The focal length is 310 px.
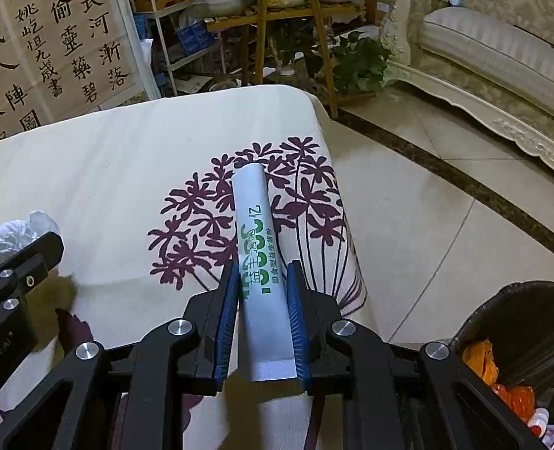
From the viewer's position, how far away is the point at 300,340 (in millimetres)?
80

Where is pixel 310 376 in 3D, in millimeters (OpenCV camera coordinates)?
(8, 37, 67)

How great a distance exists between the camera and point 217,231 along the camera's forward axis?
0.534 feet

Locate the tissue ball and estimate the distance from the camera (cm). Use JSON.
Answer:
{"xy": [11, 235], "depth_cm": 11.3}

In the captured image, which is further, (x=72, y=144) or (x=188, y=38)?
(x=188, y=38)

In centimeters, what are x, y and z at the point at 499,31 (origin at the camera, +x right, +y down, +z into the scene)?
(93.2, -75.1, 80.7)

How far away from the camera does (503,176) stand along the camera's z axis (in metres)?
0.999

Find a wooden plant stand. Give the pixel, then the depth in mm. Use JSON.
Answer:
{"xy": [288, 10], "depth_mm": 842}

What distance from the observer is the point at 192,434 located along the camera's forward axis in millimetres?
102

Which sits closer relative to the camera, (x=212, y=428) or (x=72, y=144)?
(x=212, y=428)

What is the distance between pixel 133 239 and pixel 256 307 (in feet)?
0.310

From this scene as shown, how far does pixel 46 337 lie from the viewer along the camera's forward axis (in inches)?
5.02

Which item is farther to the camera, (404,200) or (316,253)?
(404,200)

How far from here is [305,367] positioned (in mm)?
71

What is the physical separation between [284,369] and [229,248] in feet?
0.233

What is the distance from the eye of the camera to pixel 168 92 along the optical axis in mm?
1112

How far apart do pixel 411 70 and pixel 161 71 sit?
110.1cm

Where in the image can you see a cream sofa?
[535,74]

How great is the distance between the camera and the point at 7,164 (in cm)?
23.1

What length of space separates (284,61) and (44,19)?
896 mm
